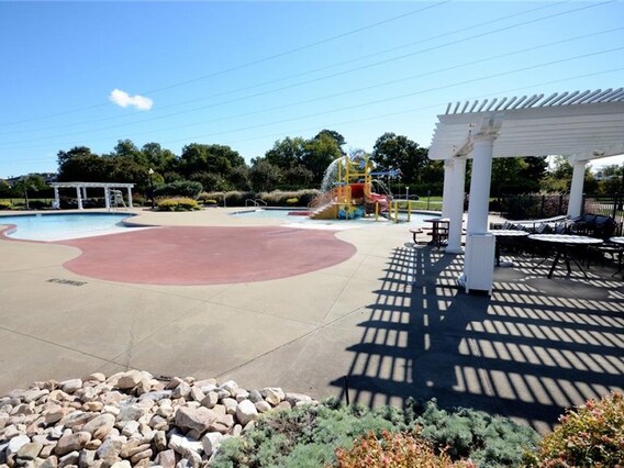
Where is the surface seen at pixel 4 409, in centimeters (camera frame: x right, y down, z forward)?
(-259, 147, 257)

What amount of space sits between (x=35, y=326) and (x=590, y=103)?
343 inches

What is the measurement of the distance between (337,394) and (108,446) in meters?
1.73

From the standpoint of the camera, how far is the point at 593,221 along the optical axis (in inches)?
362

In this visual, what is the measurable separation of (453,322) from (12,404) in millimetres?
4754

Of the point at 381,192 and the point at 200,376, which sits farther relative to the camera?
the point at 381,192

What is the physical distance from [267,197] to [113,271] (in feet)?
84.4

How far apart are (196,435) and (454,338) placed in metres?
2.97

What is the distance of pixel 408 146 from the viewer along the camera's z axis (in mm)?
48713

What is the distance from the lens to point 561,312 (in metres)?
4.68

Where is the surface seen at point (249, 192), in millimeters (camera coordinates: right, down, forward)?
(-6567, -4332, 33292)

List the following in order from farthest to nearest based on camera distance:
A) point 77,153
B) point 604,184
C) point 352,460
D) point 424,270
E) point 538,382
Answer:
point 77,153 → point 604,184 → point 424,270 → point 538,382 → point 352,460

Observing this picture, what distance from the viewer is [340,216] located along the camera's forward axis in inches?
779

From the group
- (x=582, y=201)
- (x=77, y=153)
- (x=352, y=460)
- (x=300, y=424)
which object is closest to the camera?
(x=352, y=460)

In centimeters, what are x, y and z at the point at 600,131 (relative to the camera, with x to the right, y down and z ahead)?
(610, -218, 708)

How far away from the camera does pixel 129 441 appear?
2178mm

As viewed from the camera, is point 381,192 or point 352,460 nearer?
point 352,460

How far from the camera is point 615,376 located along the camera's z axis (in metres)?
3.11

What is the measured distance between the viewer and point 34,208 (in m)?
27.7

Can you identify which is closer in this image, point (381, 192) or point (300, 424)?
point (300, 424)

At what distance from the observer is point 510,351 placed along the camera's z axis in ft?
11.7

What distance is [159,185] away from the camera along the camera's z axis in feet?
116

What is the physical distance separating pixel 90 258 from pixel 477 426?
30.0 feet
